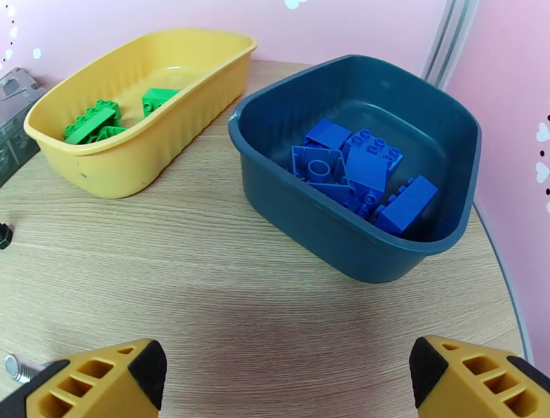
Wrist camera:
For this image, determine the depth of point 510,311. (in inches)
7.1

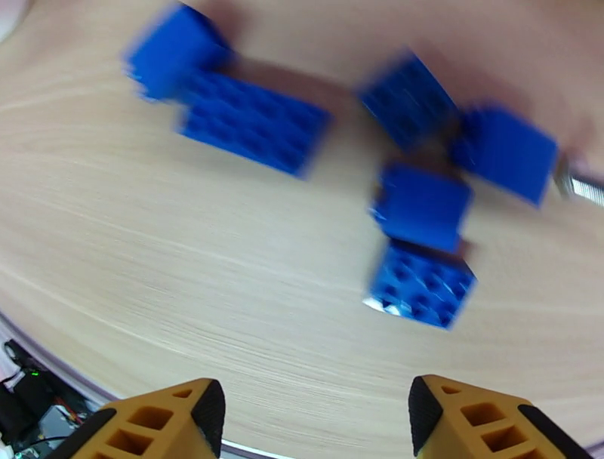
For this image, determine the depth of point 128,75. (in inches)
5.6

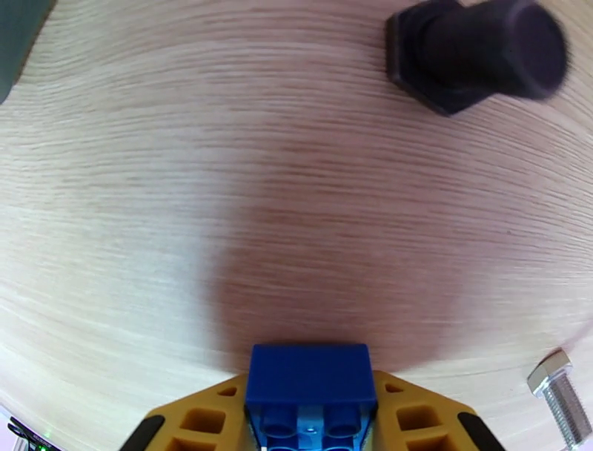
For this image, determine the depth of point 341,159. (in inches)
2.4

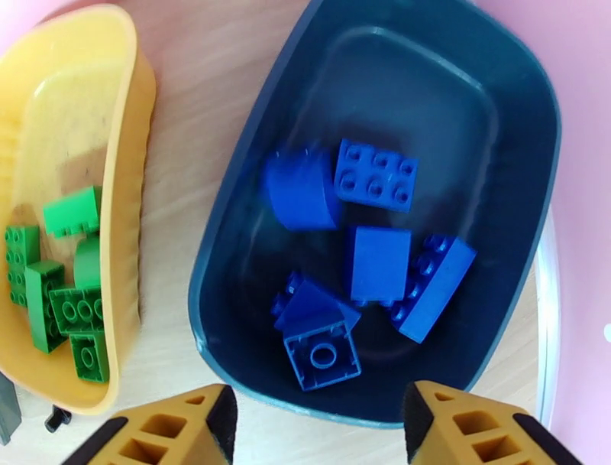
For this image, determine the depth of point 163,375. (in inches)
7.9

